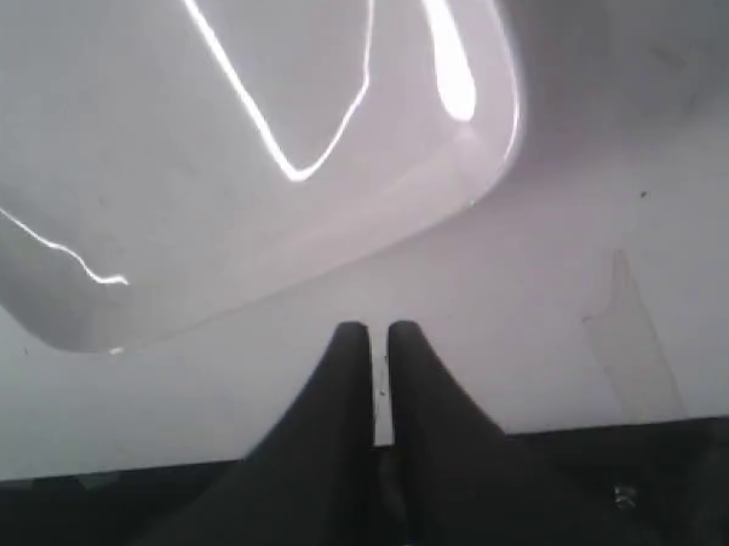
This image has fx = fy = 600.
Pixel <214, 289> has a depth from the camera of 25.8 centimeters.
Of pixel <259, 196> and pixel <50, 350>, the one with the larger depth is pixel <50, 350>.
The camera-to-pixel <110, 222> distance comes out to 25.3 centimeters.
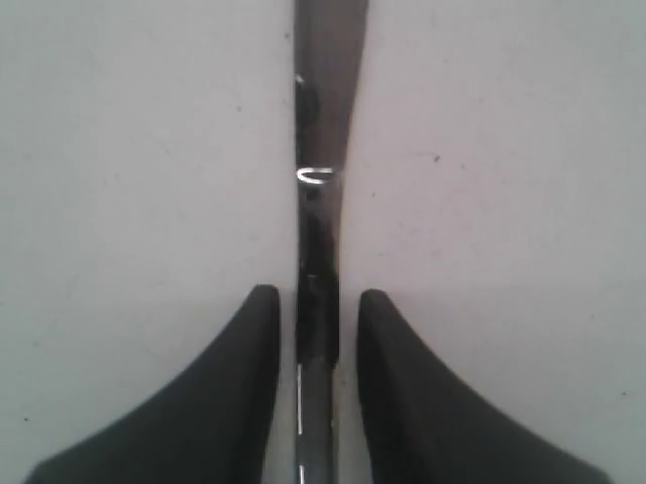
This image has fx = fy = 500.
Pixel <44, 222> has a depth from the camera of 12.6 centimeters.
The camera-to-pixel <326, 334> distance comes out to 12.4 centimeters.
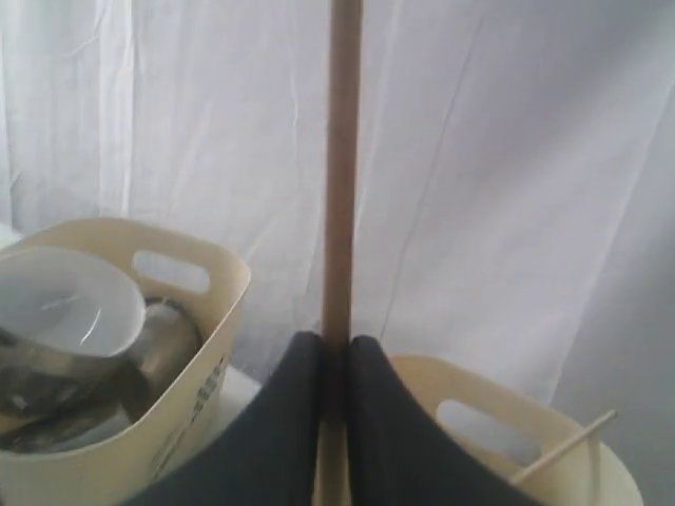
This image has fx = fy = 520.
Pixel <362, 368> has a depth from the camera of 10.0 centimeters.
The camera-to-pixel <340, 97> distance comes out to 10.7 centimeters.
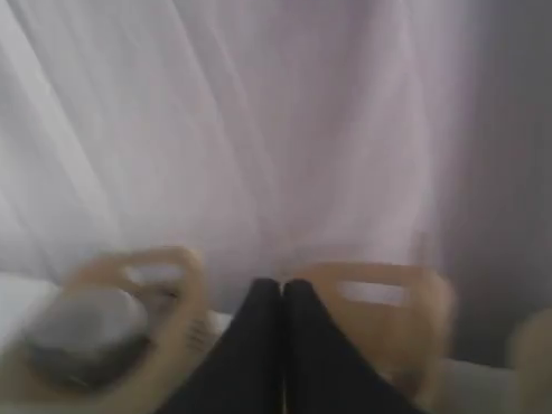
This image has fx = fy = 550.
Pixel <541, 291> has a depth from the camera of 58.3 centimeters.
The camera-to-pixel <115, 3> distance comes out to 59.4 centimeters.
